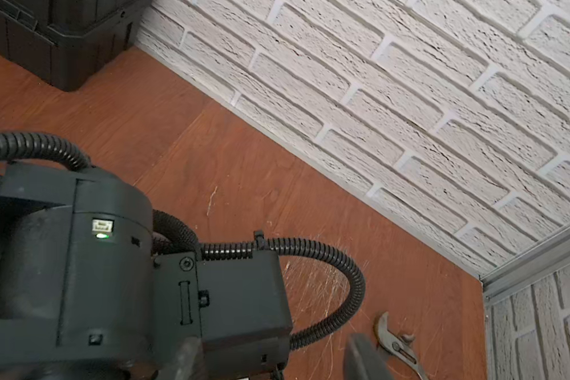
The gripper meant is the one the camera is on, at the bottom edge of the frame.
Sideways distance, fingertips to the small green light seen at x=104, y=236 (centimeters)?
Left: 7.1 cm.

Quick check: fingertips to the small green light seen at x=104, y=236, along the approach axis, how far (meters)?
0.060 m.

